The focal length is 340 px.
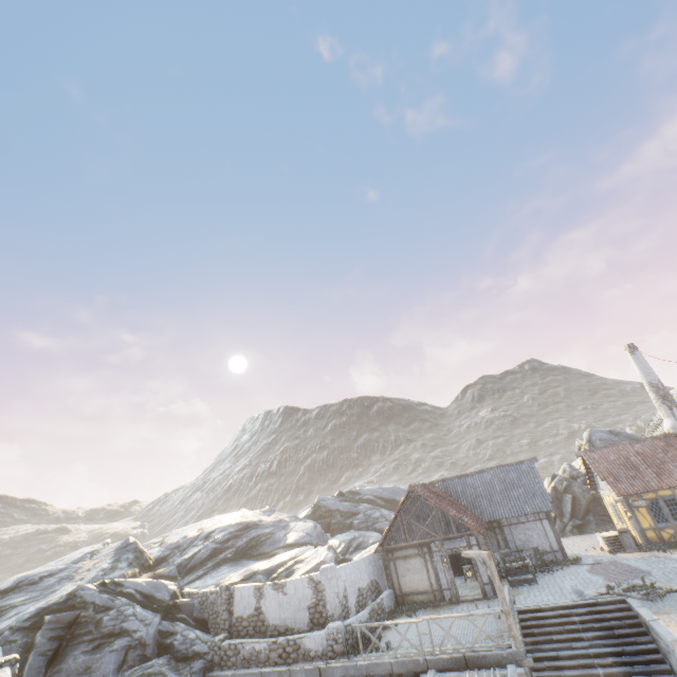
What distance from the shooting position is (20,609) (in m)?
19.0

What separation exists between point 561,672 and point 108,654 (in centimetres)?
1870

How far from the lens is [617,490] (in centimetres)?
2108

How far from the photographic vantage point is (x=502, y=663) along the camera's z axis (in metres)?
12.0

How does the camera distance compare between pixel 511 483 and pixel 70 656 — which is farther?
pixel 511 483

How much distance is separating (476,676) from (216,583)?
1738 centimetres

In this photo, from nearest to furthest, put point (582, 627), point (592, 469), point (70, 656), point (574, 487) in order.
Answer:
point (582, 627)
point (70, 656)
point (592, 469)
point (574, 487)

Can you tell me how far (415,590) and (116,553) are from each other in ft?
65.6

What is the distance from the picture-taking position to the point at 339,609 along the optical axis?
15758 millimetres

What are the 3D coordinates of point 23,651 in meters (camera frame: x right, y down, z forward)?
(-14.32, 14.22, 15.40)

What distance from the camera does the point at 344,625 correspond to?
1511 centimetres

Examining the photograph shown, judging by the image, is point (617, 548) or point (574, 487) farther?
point (574, 487)

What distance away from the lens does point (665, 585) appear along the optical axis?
47.8 ft

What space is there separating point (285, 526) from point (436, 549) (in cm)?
1771

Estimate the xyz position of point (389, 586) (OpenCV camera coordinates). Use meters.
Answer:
(2.93, 14.19, 19.36)

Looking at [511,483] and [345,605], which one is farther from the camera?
[511,483]

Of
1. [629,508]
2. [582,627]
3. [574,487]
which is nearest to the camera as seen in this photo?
[582,627]

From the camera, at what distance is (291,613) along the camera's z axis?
16.4m

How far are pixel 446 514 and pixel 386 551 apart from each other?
428 centimetres

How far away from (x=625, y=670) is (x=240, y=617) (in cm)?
1630

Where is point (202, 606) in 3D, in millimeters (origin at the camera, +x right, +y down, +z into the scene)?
(-7680, 15151, 19125)

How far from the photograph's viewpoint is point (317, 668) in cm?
1409

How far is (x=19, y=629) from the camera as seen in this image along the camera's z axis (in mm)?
16141
